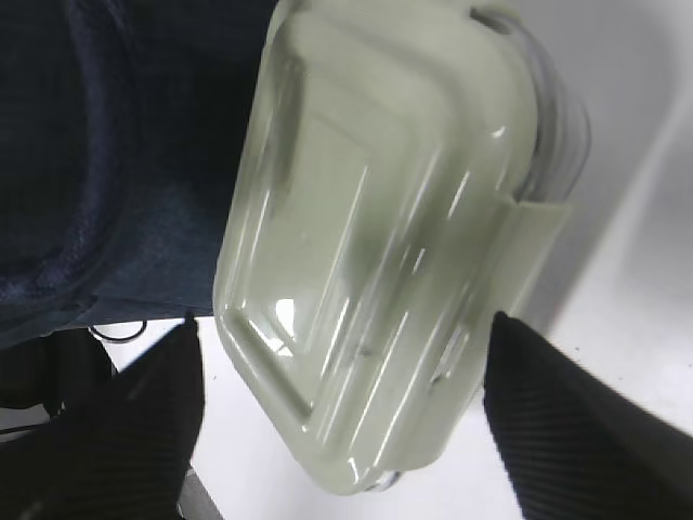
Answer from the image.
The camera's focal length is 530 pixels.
Operator: Camera-to-point x=188, y=280 range?
Robot: 23 centimetres.
Operator: Camera-to-point x=308, y=101 range?
Robot: 15 centimetres.
Operator: Camera-to-point x=46, y=61 range?
Robot: 15 centimetres.
